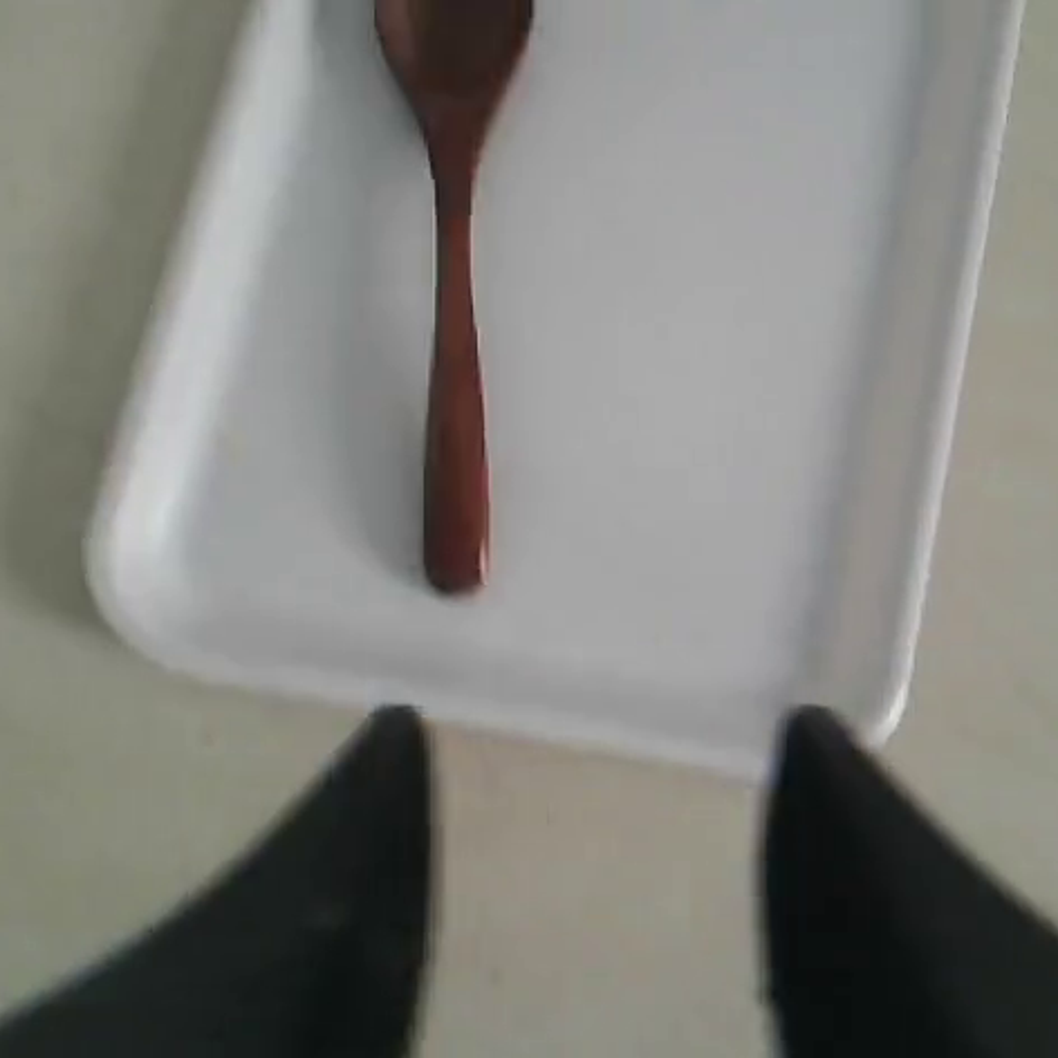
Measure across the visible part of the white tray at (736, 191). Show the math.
Actual size ≈ 20.2 cm
Edges: (171, 265), (955, 399)
Apparent size = √((955 - 171)² + (399 - 265)²) = 795 px
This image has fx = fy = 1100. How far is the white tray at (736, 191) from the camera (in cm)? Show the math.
Distance = focal length × actual size / apparent size = 1100 × 20.2 / 795 = 27.9 cm
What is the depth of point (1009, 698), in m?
0.293
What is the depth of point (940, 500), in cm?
28.7
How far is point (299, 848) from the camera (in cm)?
8.6
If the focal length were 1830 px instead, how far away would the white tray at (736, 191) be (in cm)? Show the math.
Distance = focal length × actual size / apparent size = 1830 × 20.2 / 795 = 46.5 cm
